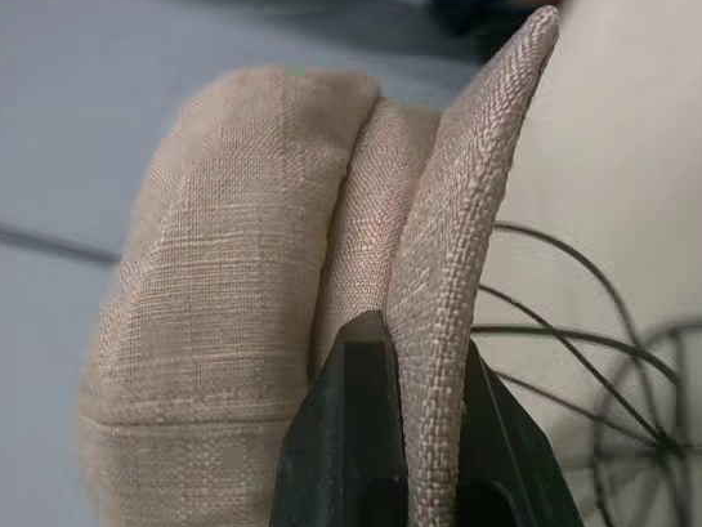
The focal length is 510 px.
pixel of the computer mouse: can't see any computer mouse
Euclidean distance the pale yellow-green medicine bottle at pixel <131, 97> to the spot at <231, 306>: not in the image
distance from camera to the fabric at pixel <232, 361>: 9 centimetres
